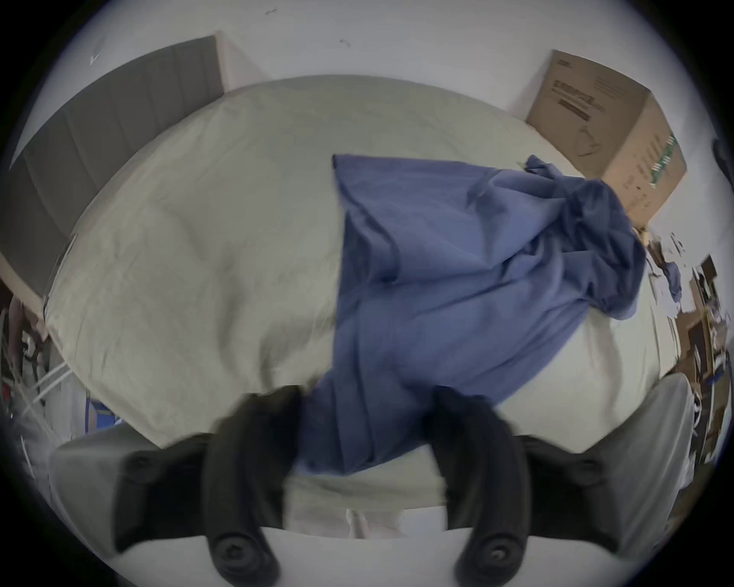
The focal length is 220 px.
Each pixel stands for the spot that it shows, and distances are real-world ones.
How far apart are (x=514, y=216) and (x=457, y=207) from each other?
0.176ft

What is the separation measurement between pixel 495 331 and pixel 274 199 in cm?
21.7

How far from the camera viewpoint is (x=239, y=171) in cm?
19.2

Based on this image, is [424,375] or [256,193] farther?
[256,193]

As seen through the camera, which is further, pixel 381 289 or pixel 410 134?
pixel 410 134

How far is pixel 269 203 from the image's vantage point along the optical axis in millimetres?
167

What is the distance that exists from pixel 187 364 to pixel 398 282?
0.151m

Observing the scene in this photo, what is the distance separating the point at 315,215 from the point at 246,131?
269 mm

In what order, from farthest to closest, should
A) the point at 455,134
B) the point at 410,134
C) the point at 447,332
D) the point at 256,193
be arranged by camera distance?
1. the point at 455,134
2. the point at 410,134
3. the point at 256,193
4. the point at 447,332

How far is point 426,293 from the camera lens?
0.157 metres

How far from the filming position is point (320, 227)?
15.6cm

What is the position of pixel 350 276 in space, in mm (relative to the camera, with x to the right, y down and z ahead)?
(-11, -11, 139)

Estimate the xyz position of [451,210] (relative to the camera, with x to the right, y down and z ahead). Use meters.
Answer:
(0.075, -0.074, 0.174)

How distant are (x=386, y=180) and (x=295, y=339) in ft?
0.529

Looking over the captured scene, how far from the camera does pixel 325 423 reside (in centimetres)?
10.2

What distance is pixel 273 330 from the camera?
0.119 m

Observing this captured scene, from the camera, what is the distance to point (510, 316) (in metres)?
0.158

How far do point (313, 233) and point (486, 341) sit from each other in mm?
155

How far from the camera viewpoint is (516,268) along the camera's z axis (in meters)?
0.172

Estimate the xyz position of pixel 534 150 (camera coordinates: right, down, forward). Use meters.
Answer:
(0.387, -0.334, 0.328)

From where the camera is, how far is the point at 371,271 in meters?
0.139

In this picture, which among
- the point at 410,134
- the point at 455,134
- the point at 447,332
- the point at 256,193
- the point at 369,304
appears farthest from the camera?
the point at 455,134
